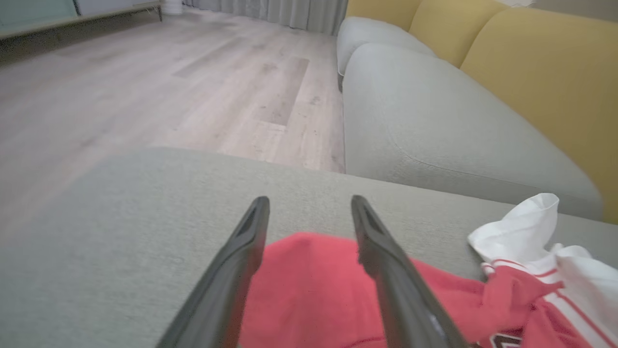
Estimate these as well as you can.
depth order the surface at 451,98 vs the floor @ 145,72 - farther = the floor @ 145,72
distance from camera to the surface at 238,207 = 250 millimetres
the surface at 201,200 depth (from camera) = 251 millimetres
